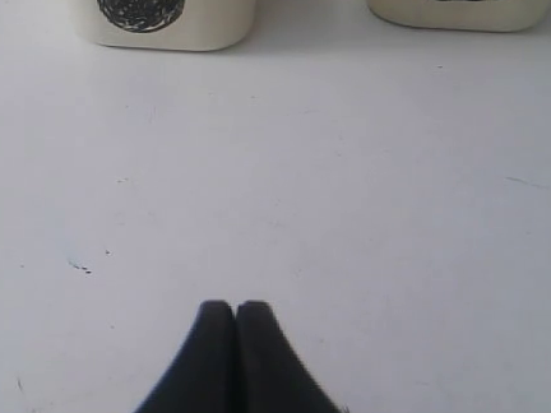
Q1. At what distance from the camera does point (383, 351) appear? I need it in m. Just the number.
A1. 0.299

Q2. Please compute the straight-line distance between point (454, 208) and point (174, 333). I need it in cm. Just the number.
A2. 18.2

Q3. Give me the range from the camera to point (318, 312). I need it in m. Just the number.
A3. 0.312

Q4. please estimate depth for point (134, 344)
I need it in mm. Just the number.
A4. 291

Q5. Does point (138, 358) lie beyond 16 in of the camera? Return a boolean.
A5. false

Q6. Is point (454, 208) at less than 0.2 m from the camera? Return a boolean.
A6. false

